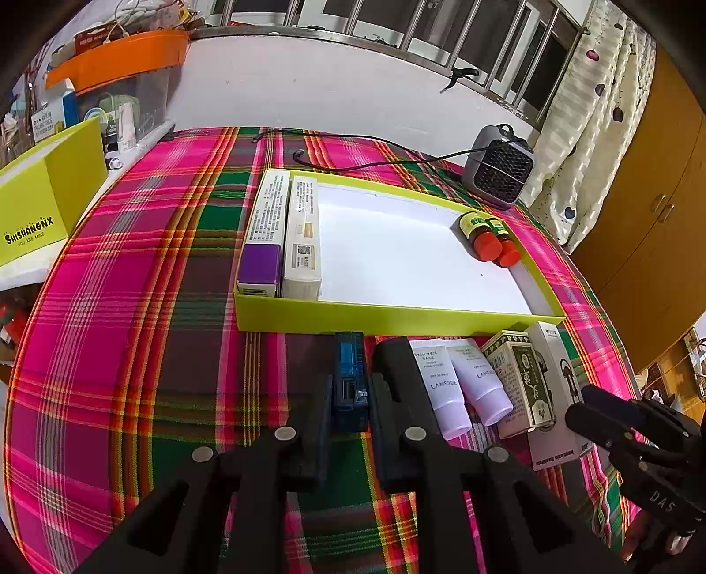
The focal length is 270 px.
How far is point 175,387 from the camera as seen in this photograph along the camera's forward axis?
0.12m

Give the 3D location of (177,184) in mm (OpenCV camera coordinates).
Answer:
(-191, -138, 232)

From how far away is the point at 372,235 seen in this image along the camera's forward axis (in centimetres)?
23.8

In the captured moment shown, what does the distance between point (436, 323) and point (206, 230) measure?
194 millimetres

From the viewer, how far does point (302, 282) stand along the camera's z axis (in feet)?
0.48

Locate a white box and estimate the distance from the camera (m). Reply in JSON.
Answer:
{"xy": [558, 393], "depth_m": 0.137}

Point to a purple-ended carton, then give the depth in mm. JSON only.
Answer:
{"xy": [265, 239], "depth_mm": 151}

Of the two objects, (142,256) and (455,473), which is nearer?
(455,473)

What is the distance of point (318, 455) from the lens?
0.239 ft

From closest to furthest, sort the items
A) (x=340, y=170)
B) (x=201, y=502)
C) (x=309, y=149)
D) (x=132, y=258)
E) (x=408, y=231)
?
(x=201, y=502) → (x=132, y=258) → (x=408, y=231) → (x=340, y=170) → (x=309, y=149)

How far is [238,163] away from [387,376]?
0.31 metres

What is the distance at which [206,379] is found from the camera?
0.13 m

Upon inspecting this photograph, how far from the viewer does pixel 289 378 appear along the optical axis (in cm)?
14.5

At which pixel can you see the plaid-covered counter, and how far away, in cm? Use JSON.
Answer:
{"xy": [146, 309], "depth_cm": 14.3}

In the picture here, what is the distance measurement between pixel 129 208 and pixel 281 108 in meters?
0.47

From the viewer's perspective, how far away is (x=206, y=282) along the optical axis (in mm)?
169

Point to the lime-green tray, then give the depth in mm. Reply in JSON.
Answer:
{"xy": [375, 316], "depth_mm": 155}

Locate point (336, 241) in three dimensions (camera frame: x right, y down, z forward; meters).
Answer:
(-0.011, -0.056, 0.220)

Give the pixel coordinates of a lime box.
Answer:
[40, 212]

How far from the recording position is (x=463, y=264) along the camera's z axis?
24.9 centimetres

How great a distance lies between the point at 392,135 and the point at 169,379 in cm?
72.4

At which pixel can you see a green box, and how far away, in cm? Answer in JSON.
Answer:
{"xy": [523, 384], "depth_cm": 14.2}

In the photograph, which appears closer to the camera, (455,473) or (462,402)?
(455,473)
